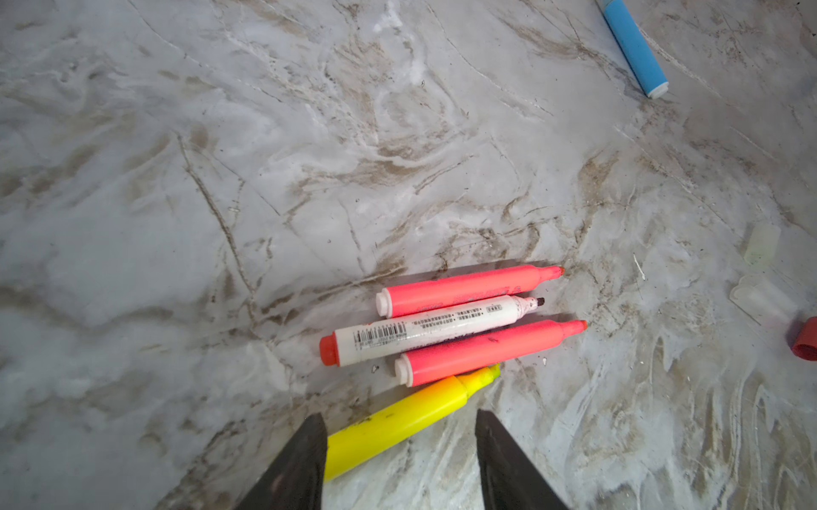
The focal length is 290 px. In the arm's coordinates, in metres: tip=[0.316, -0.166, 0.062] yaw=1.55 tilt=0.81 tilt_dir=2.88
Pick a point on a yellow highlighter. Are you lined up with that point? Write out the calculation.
Yellow highlighter: pixel (367, 438)
Where the gripper would land if it went straight down: (377, 415)
Gap right in the image ≈ -0.005 m
Gap up in the image ≈ -0.008 m
Image right, in the arm's axes = (cos(yaw), sin(yaw)) = (cos(1.55), sin(1.55)) = (0.021, 1.000)
Image up, in the arm's axes = (-sin(yaw), cos(yaw)) = (-1.000, 0.021)
Move = gap right × image right + gap up × image up = -0.005 × (0.021, 1.000) + (-0.008) × (-1.000, 0.021) = (0.008, -0.005) m
New position = tip + move = (0.316, -0.166) + (0.008, -0.005) = (0.324, -0.171) m
Length of the move = √(0.008² + (-0.005)²) = 0.009 m
Lined up (within 0.02 m)? 0.009 < 0.02, so yes
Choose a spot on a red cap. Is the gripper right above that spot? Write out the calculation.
Red cap: pixel (330, 341)
Where the gripper would land if it went straight down: (377, 415)
Gap right in the image ≈ -0.024 m
Gap up in the image ≈ 0.032 m
Image right, in the arm's axes = (cos(yaw), sin(yaw)) = (cos(1.55), sin(1.55)) = (0.021, 1.000)
Image up, in the arm's axes = (-sin(yaw), cos(yaw)) = (-1.000, 0.021)
Move = gap right × image right + gap up × image up = -0.024 × (0.021, 1.000) + 0.032 × (-1.000, 0.021) = (-0.033, -0.023) m
New position = tip + move = (0.316, -0.166) + (-0.033, -0.023) = (0.283, -0.189) m
Length of the move = √((-0.033)² + (-0.023)²) = 0.040 m
Lined up (within 0.02 m)? 0.040 ≥ 0.02, so no
